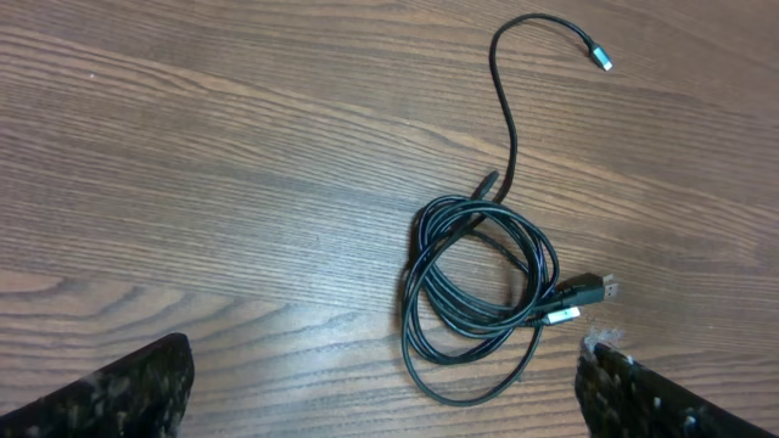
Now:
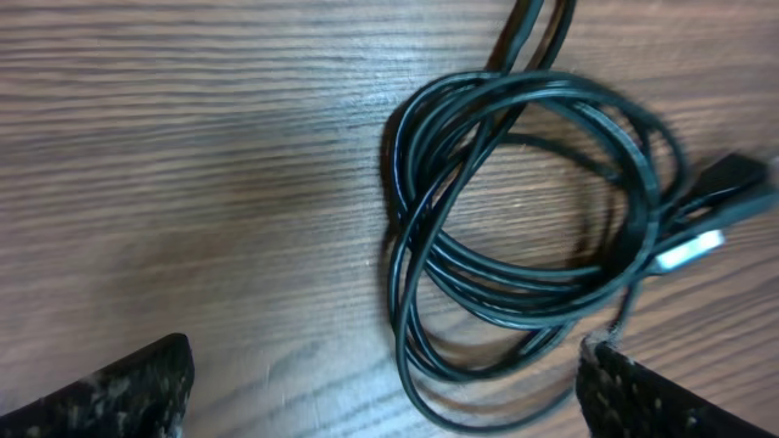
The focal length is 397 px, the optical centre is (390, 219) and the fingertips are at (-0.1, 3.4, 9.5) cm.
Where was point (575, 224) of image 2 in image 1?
[504, 291]
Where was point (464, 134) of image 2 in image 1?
[453, 222]
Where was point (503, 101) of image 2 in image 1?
[475, 208]
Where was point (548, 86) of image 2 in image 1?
[495, 210]
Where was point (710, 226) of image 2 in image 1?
[572, 301]
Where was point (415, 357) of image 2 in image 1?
[413, 339]
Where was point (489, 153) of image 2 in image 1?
[465, 235]
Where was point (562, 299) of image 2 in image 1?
[494, 320]
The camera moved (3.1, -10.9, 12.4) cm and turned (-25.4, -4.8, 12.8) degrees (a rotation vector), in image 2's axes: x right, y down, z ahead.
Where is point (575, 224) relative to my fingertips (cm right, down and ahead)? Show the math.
Same point in image 1: (504, 291)
Lens distortion: small
With the camera's turn undone = (504, 291) rotated by (25.4, 4.8, -12.8) degrees = (539, 79)
Parallax in y = 79 - 224 = -145 px
Pixels from centre = 79 - 219 = -140 px
Depth = (focal length * move down - pixels from centre * move ahead) / parallax = (397 * (-10.9) - (-140) * 12.4) / (-145) = (-4327.3 - (-1736)) / (-145) = -2591.3 / (-145) = 17.9 cm
Right of the camera = (x - centre x) * depth / focal length = (575 - 390) * 17.9 / 397 = 8.3 cm
Down from the camera = (y - centre y) * depth / focal length = (224 - 219) * 17.9 / 397 = 0.2 cm
From the fingertips = (right, down, depth) - fingertips = (8.3, 0.2, 17.9) - (-0.1, 3.4, 9.5) = (8.4, -3.2, 8.4) cm
Between the fingers? no
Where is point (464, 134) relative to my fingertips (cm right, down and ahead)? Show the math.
Same point in image 1: (453, 222)
Lens distortion: small
With the camera's turn undone = (453, 222) rotated by (25.4, 4.8, -12.8) degrees = (474, 13)
Parallax in y = 13 - 134 = -121 px
Pixels from centre = 13 - 219 = -206 px
Depth = (focal length * move down - pixels from centre * move ahead) / parallax = (397 * (-10.9) - (-206) * 12.4) / (-121) = (-4327.3 - (-2554.4)) / (-121) = -1772.9 / (-121) = 14.7 cm
Right of the camera = (x - centre x) * depth / focal length = (464 - 390) * 14.7 / 397 = 2.7 cm
Down from the camera = (y - centre y) * depth / focal length = (134 - 219) * 14.7 / 397 = -3.1 cm
From the fingertips = (right, down, depth) - fingertips = (2.7, -3.1, 14.7) - (-0.1, 3.4, 9.5) = (2.8, -6.5, 5.2) cm
Between the fingers? no
